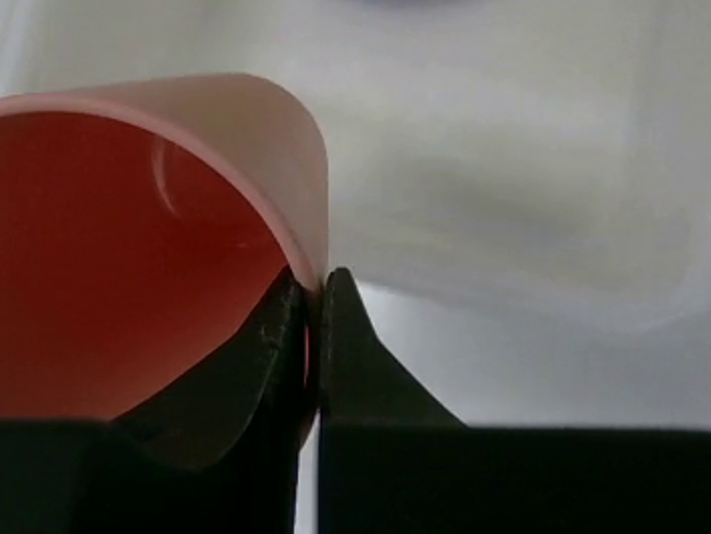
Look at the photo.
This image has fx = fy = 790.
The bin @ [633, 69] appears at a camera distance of 39.5cm.
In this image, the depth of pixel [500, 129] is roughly 41.0cm.
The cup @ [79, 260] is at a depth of 19.9cm.
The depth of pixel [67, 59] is 34.8cm.
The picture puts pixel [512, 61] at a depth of 40.9cm.
